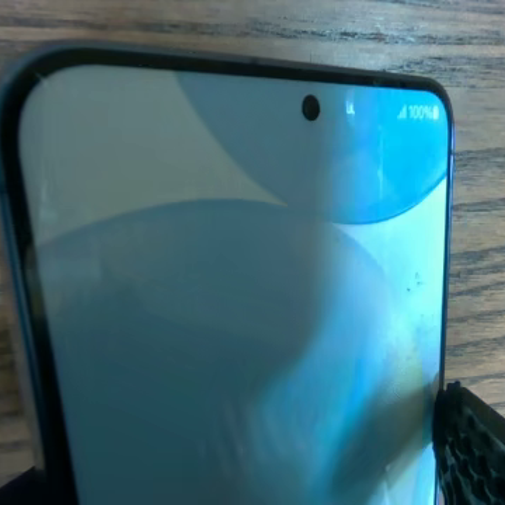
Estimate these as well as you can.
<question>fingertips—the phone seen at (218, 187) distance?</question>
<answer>52 millimeters</answer>
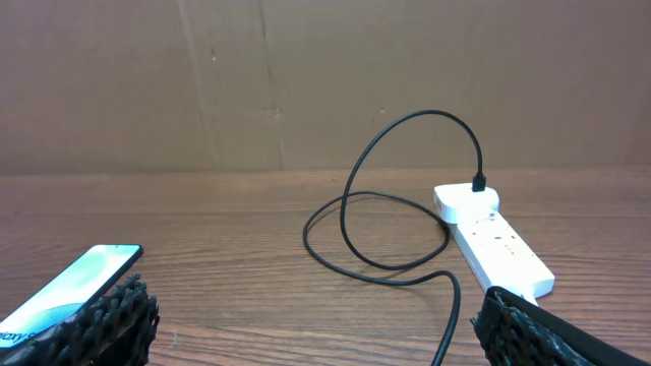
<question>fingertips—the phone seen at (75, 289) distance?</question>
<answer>400 millimeters</answer>
